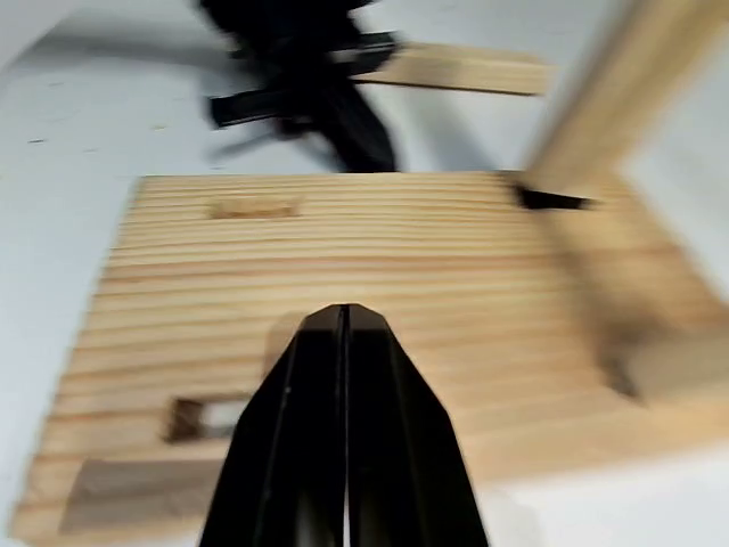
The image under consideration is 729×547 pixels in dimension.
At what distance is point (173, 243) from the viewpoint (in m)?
0.142

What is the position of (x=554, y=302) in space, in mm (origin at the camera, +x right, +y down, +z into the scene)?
(74, 3, 127)

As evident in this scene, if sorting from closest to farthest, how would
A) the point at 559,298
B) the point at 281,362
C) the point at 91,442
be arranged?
the point at 281,362
the point at 91,442
the point at 559,298

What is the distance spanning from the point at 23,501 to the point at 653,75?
23.9 cm

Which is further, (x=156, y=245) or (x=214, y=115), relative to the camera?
(x=214, y=115)

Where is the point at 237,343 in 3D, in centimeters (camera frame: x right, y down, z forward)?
(-4.0, 1.7, 11.8)

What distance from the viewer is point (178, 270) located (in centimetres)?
13.5

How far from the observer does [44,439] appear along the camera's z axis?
0.098 m

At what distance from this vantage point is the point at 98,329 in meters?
0.117

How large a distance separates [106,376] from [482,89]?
310mm

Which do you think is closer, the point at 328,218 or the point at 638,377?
the point at 638,377

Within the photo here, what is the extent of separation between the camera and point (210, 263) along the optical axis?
13.8 cm

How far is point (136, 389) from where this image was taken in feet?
0.354

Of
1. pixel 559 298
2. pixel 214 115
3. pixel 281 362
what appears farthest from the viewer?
pixel 214 115

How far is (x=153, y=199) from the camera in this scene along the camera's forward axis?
155mm

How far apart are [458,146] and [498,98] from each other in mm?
88

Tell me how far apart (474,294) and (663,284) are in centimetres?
7.7

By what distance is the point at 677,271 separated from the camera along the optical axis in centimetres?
14.5

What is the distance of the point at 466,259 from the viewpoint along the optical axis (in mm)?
150

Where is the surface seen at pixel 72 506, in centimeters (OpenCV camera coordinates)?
(-7.5, 5.7, 9.1)

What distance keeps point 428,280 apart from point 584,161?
0.088m

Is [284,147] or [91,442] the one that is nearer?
[91,442]

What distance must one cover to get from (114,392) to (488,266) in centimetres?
14.4
